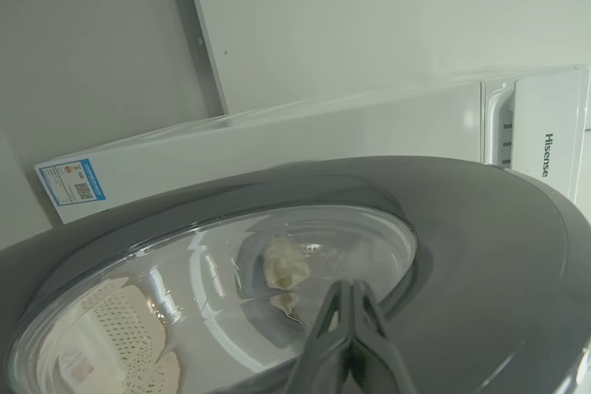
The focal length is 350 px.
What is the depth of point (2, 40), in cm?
50.6
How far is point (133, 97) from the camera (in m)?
0.768
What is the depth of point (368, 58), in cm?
86.9
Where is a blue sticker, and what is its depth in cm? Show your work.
Pixel: (69, 177)
Edge pixels: (68, 162), (75, 203)
Size in the image = √((75 − 68)² + (203 − 162)²) = 42 px
Real size ≈ 6.3 cm
Distance = focal length × real size ÷ size in the image = 350 × 6.3 ÷ 42 = 52.5 cm
